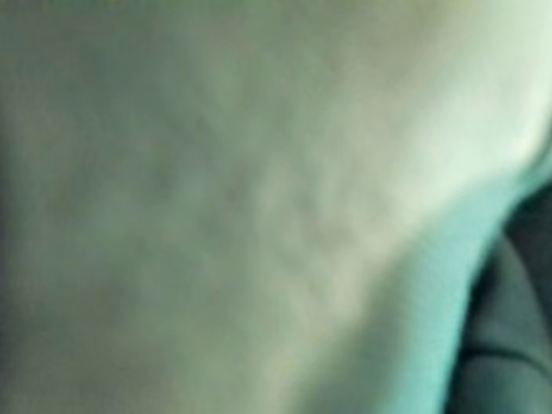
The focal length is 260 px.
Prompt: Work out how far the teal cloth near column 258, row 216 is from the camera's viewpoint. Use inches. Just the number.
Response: 2.4

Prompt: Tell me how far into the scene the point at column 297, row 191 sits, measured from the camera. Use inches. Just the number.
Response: 2.5

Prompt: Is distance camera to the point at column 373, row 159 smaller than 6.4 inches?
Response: yes

